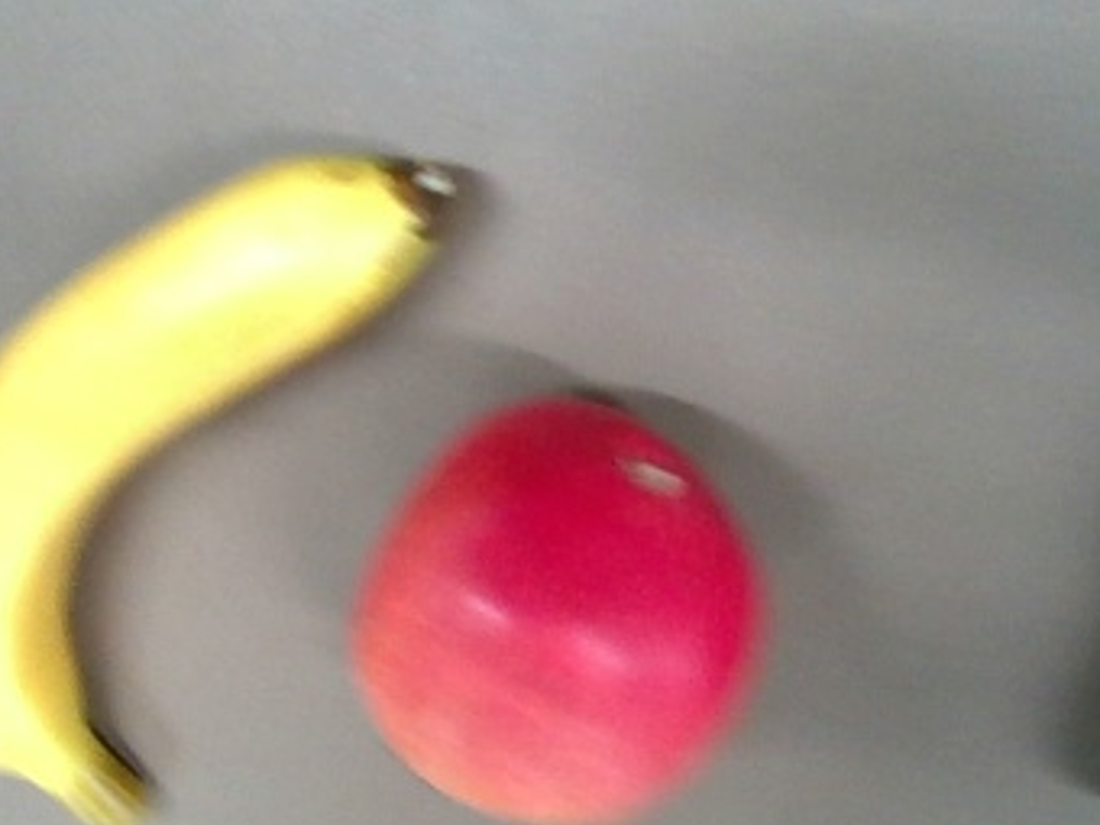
Q: Which way must the apple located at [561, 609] move to reach the banana, left or right?
A: Left
Q: Is the apple narrow enough for gripper fingers that max out at 5 in? (Y/N)
A: Y
Q: If someone slid the banana over to the apple, would it travel up or down in the frame?
A: Down
